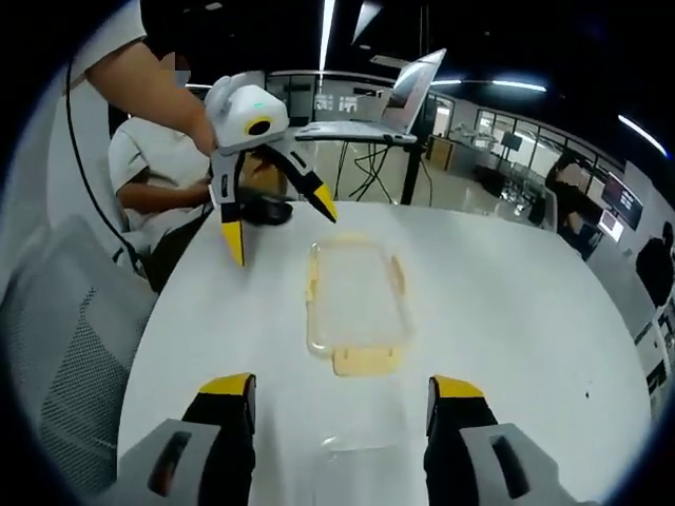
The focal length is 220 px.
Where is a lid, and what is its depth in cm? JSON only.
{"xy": [353, 306], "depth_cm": 24.4}
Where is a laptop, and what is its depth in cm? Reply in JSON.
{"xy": [408, 93], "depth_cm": 40.0}
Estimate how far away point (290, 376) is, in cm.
17.6
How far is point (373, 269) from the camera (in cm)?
29.3
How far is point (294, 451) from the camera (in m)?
0.126
